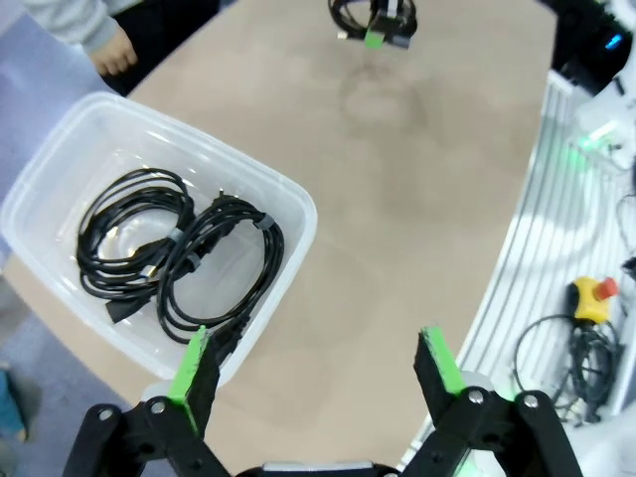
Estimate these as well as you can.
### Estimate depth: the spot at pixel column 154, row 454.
9.4 cm

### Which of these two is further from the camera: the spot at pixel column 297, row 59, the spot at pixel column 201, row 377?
the spot at pixel column 297, row 59

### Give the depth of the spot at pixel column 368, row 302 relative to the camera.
41.9 cm

